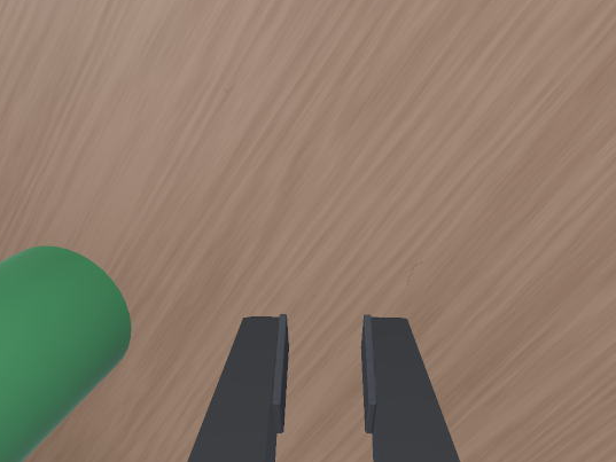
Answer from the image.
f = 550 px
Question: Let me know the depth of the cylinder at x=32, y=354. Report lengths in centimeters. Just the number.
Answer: 9.6

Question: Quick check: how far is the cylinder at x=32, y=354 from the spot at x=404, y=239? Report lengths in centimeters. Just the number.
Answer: 6.8

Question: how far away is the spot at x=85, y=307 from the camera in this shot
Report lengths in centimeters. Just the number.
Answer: 11.1

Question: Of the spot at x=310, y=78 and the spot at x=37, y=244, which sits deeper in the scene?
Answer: spot at x=37, y=244

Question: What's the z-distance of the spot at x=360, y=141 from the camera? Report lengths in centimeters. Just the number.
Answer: 9.9

